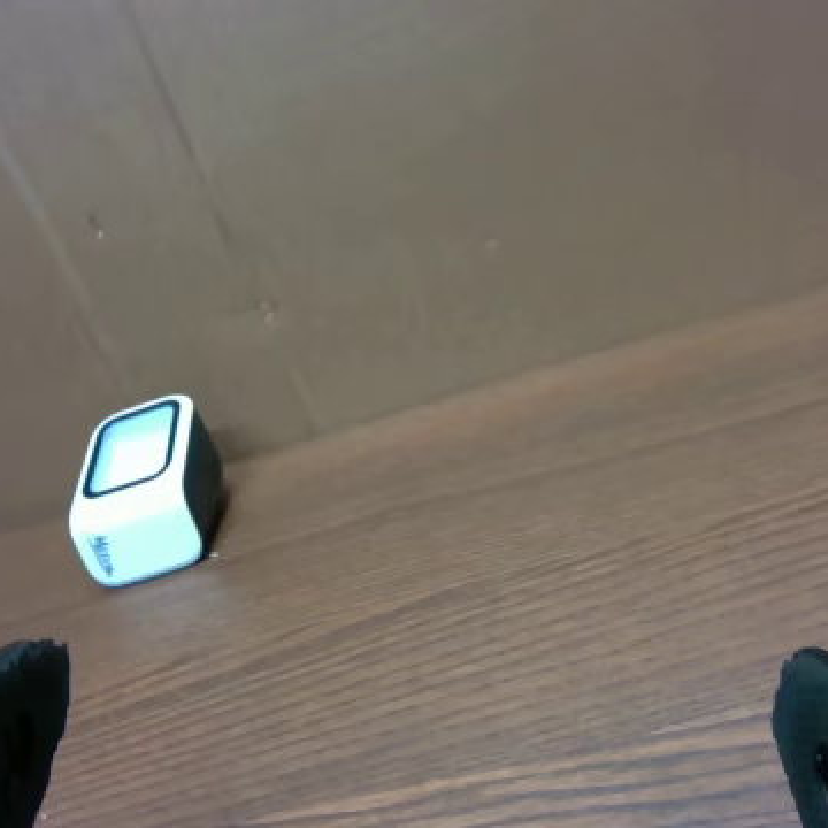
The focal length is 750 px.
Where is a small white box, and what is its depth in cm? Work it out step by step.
Position in the image: (150, 484)
Edge pixels: (69, 514), (220, 467)
Size in pixels = sqrt((220 - 69)^2 + (514 - 467)^2) = 158 px
Physical size ≈ 11.1 cm
Distance from the camera = focal length * physical size / size in pixels = 750 * 11.1 / 158 = 52.7 cm
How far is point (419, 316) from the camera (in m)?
0.61
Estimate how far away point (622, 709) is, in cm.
30.3
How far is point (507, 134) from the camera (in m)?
0.55
